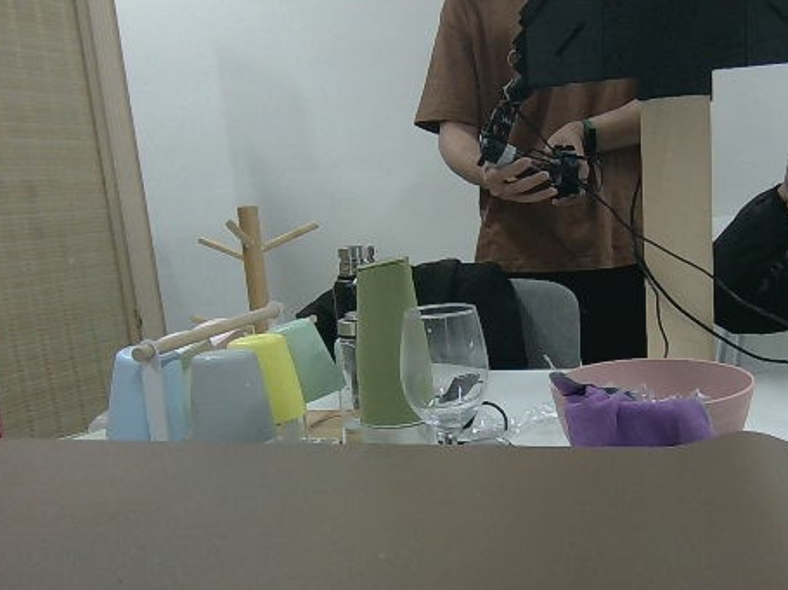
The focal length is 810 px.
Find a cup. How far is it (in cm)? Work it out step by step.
Position in the image: (232, 410)
Opposite edges: (191, 395), (267, 395)
Size in pixels = 267 - 191 = 76 px
True size: about 6.5 cm
Depth = focal length * true size / size in pixels = 810 * 6.5 / 76 = 69.3 cm
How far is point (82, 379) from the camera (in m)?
1.769
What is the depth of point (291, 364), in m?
0.820
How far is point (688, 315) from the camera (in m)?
1.135
